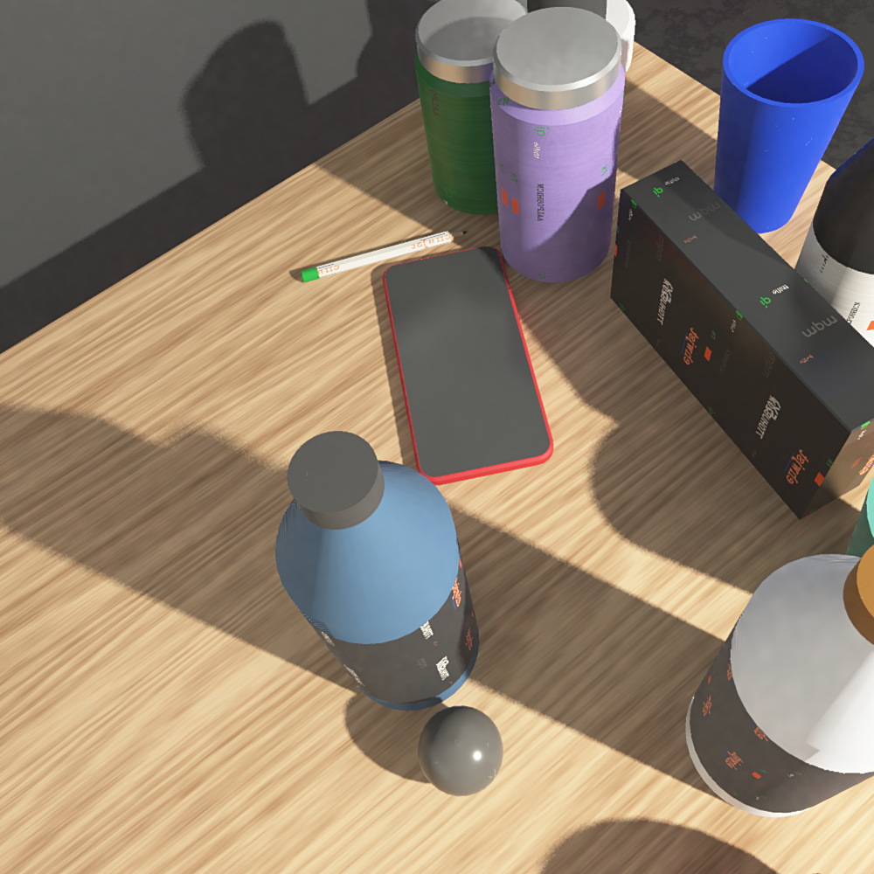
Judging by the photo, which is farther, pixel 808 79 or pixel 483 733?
pixel 808 79

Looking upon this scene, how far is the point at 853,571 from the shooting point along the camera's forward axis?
0.242 m

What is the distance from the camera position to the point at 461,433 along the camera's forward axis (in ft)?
1.616

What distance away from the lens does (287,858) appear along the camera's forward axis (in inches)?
15.79

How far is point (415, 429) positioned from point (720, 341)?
6.71 inches

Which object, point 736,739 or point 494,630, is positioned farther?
point 494,630

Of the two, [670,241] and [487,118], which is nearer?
[670,241]

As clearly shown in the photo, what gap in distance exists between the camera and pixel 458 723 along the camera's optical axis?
1.267ft

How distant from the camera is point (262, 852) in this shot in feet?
1.324

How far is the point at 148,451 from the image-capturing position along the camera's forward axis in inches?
20.48

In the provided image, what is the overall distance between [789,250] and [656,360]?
0.117 m

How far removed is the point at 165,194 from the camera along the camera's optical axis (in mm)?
763

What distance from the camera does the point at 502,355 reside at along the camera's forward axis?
516 millimetres

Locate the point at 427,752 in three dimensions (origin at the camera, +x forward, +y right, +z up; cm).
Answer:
(38.5, -0.4, -13.8)

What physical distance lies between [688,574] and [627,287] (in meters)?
0.170

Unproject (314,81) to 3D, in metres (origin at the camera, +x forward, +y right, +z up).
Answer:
(0.781, -0.109, 0.316)

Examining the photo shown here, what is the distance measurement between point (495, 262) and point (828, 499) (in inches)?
9.44
